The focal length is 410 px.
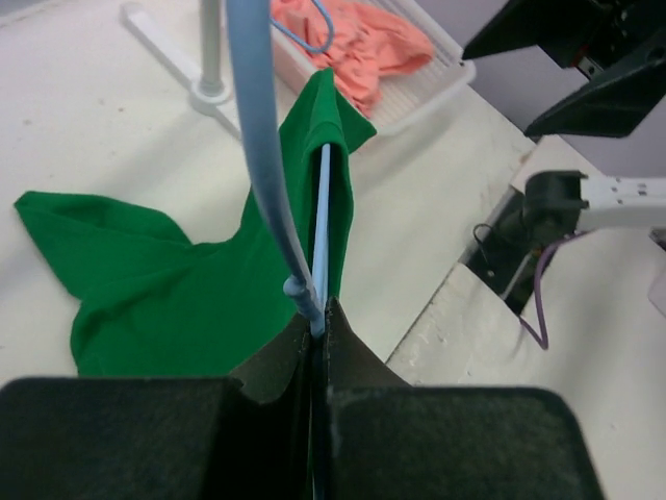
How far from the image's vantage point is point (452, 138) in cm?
72.0

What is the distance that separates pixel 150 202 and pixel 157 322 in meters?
0.157

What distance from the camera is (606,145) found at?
2.480 ft

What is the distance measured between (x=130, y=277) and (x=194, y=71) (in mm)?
320

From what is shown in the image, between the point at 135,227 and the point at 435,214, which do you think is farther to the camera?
the point at 435,214

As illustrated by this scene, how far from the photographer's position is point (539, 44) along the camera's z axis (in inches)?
13.46

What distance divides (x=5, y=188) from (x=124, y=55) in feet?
0.829

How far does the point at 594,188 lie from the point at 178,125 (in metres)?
0.564

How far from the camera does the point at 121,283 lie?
45.0 cm

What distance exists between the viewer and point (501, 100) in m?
0.822

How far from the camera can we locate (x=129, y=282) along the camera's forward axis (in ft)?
1.486

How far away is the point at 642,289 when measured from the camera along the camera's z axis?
714 millimetres

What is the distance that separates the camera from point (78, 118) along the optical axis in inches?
20.71

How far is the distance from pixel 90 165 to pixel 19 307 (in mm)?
189

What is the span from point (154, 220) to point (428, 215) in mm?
393

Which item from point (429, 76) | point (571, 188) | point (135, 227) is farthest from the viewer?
point (429, 76)

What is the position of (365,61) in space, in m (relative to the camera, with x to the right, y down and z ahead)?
(0.041, -0.302, 0.639)

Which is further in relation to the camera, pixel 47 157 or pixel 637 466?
pixel 637 466

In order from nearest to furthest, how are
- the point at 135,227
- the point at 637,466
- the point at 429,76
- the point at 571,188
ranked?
the point at 135,227 < the point at 571,188 < the point at 637,466 < the point at 429,76

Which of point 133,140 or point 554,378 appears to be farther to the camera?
point 554,378

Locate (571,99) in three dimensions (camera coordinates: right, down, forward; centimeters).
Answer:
(15.4, -10.2, 26.7)

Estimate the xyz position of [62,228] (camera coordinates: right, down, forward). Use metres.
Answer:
(-0.315, -0.028, 0.456)

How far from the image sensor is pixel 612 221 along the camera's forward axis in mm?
512
